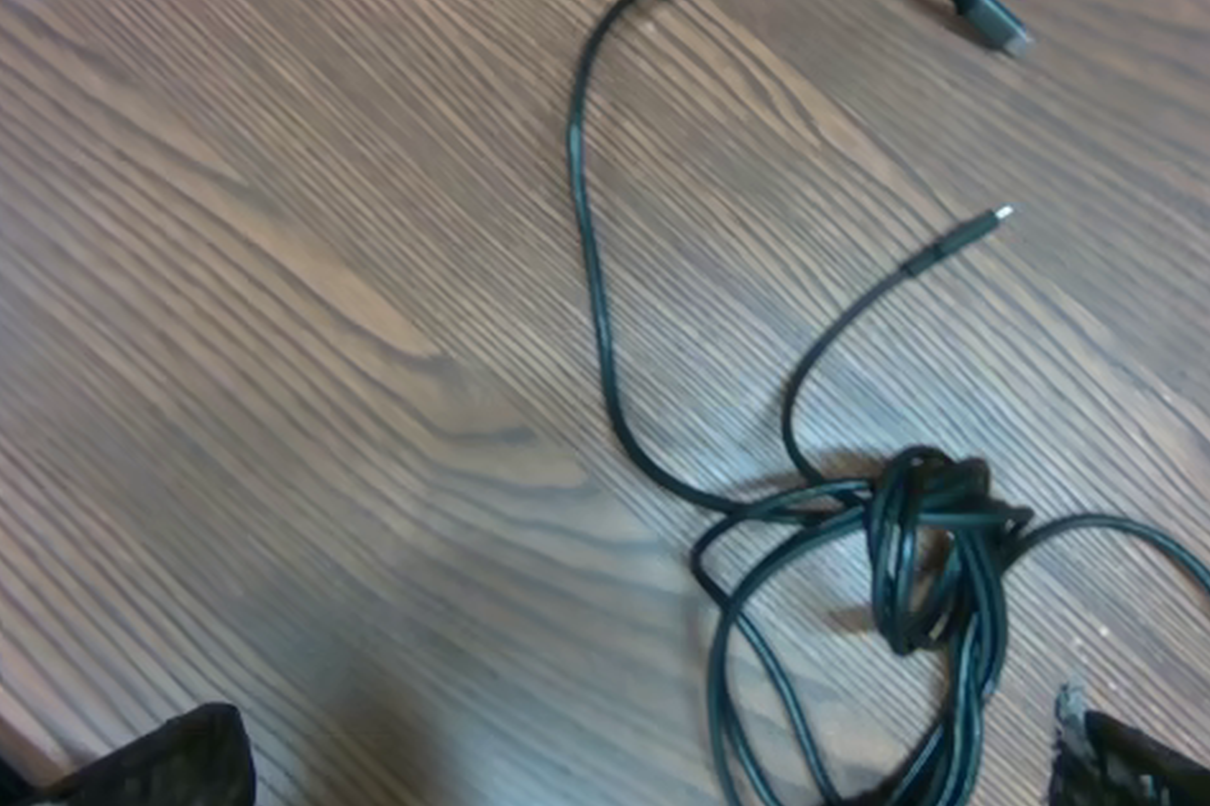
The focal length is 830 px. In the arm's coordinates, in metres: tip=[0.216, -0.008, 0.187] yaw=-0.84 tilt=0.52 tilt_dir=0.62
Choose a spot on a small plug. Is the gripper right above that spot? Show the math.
Small plug: pixel (1006, 44)
Going straight down, the gripper lands at: (621, 591)
Offset right in the picture ≈ 0.138 m
Offset up in the picture ≈ 0.201 m
Picture right, in the arm's axes = (cos(yaw), sin(yaw)) = (cos(-0.84), sin(-0.84)) = (0.667, -0.745)
Picture up, in the arm's axes = (-sin(yaw), cos(yaw)) = (0.745, 0.667)
Move = offset right * picture right + offset up * picture up = 0.138 * (0.667, -0.745) + 0.201 * (0.745, 0.667) = (0.242, 0.031) m
Target = tip + move = (0.216, -0.008) + (0.242, 0.031) = (0.458, 0.023) m
Distance to move = sqrt(0.242^2 + 0.031^2) = 0.244 m
Lined up (within 0.02 m)? 0.244 >= 0.02, so no
